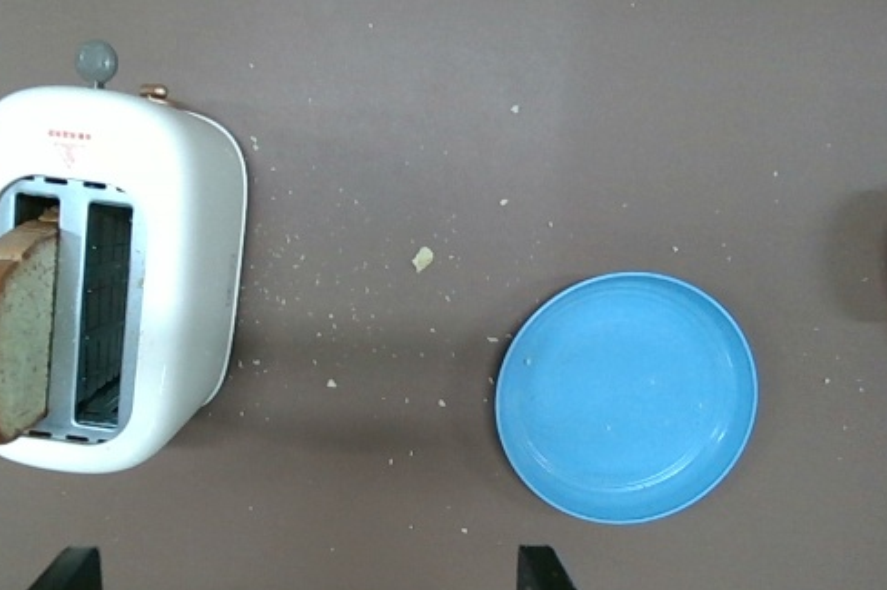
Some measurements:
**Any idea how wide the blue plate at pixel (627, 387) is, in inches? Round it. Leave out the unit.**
8

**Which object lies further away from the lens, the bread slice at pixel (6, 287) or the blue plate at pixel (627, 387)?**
blue plate

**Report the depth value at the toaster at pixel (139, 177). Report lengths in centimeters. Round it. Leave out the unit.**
38

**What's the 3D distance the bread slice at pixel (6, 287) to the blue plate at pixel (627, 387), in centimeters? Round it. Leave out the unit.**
44

